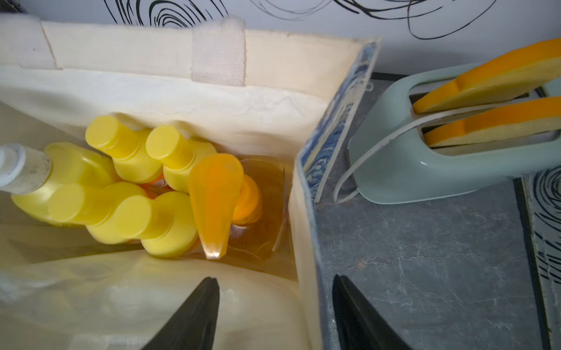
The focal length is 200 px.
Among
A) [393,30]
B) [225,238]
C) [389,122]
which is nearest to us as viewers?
[225,238]

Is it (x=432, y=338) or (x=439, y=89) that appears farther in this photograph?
(x=432, y=338)

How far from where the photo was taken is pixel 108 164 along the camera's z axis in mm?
195

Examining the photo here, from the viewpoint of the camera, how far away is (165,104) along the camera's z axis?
6.46 inches

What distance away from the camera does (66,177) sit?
0.174m

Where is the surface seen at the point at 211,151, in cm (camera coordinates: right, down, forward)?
(-6.0, -2.0, 18.6)

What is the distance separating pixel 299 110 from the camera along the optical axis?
0.131m

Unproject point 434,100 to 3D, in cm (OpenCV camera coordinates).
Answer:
(16.7, -7.2, 20.5)

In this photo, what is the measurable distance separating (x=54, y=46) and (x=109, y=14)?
0.471m

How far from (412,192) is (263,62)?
0.266 m

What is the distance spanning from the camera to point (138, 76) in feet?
0.512

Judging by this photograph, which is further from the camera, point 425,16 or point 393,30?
point 393,30

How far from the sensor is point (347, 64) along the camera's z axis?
0.109 metres

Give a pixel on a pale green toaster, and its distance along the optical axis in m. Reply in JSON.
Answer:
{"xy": [425, 169], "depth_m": 0.214}

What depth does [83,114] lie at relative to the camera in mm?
193

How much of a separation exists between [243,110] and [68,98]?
0.570 feet

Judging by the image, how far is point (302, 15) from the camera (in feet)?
1.284

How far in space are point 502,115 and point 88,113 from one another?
35.7cm

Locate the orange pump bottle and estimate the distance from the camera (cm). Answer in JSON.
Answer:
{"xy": [218, 197], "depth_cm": 10.6}
